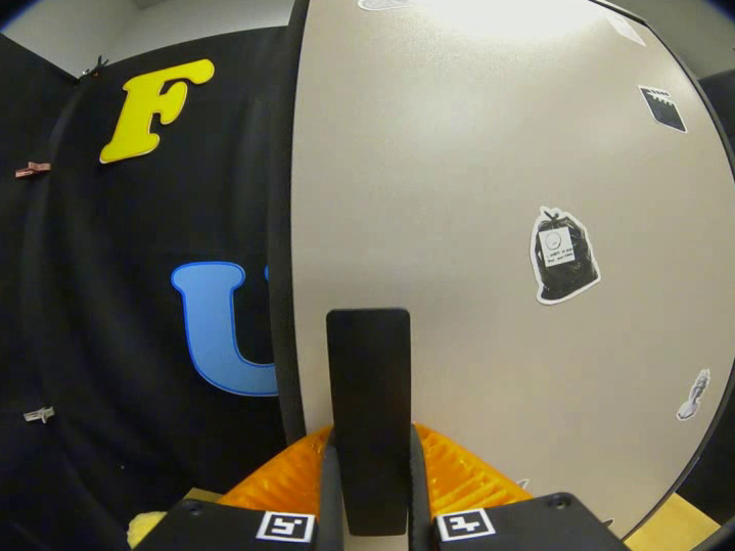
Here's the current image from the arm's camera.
1. Are the camera and point (217, 186) separated by more than 100 centimetres? (yes/no)
No.
2. What's the distance to point (168, 127) from the camera position? No need to be exact.
Somewhere near 57 centimetres.
3. What's the z-distance of point (220, 215) from the camera? No need to be exact.
Roughly 59 centimetres.
4. What depth would a depth sensor at the camera report for point (110, 196)? No need to be exact.
Maybe 56 centimetres.
5. distance from camera to point (157, 211)? No need to be exact.
It's roughly 58 centimetres from the lens.
6. depth of point (261, 152)
No need to be exact.
I'd say 60 centimetres.
7. Guess how far point (262, 248) is from the lens. No need to be exact.
About 60 centimetres from the camera.
